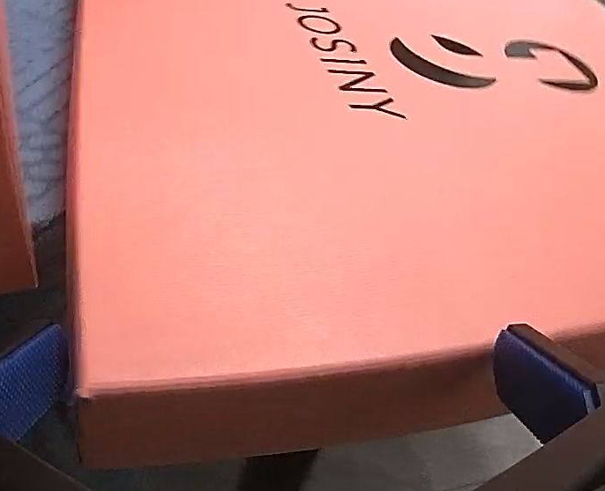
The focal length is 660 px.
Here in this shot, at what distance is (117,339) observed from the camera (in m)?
0.122

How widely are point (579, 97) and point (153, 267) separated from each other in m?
0.180

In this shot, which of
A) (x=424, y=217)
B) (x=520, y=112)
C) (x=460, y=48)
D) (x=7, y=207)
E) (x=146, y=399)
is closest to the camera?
(x=146, y=399)

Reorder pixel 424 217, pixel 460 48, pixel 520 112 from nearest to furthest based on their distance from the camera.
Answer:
pixel 424 217 → pixel 520 112 → pixel 460 48

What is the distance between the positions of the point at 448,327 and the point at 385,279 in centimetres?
1.8

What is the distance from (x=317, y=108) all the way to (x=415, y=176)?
39 mm

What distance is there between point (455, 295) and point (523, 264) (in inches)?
0.94

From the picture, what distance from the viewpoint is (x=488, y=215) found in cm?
17.2

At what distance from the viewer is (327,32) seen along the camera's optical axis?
0.796ft

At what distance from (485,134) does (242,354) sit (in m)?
0.117

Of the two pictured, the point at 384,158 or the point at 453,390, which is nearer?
the point at 453,390

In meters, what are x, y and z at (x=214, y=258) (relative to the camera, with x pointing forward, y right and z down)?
(0.143, -0.019, 0.003)

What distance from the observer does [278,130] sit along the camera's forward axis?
18.6 cm

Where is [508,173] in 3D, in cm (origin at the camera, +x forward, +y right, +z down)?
(18.7, 6.1, -2.0)

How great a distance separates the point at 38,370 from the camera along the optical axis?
11.5 cm

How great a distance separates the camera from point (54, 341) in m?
0.121

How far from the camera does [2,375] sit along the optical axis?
10.2cm

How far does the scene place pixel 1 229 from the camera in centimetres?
14.4

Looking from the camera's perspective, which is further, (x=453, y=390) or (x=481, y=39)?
(x=481, y=39)

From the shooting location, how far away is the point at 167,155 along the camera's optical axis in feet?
0.538

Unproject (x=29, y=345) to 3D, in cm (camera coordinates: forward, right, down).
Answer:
(11.3, -4.9, 1.9)

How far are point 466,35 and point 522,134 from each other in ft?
0.246
